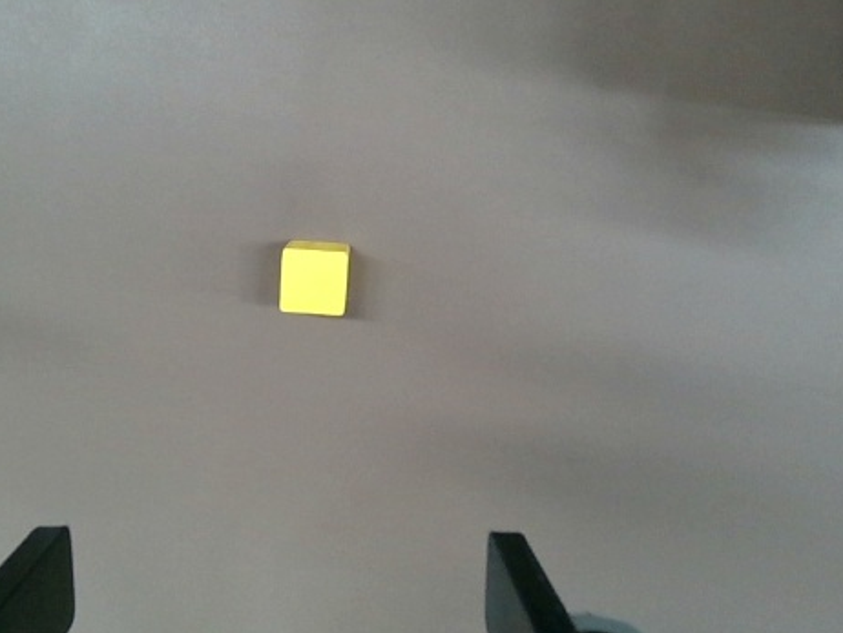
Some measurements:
The distance from the fingertips to the yellow block is 15in.
